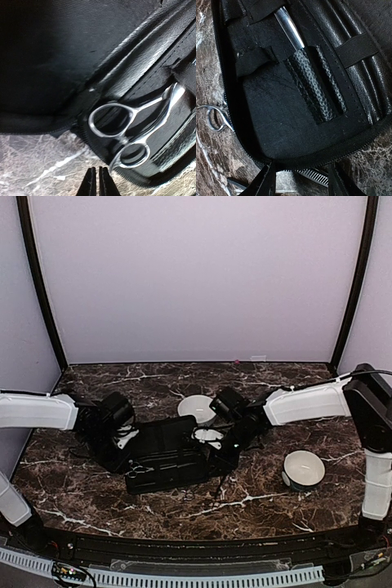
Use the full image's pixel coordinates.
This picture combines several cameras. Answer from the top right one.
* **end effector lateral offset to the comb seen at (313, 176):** 0.4 inches right
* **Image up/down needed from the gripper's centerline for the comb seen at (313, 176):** down
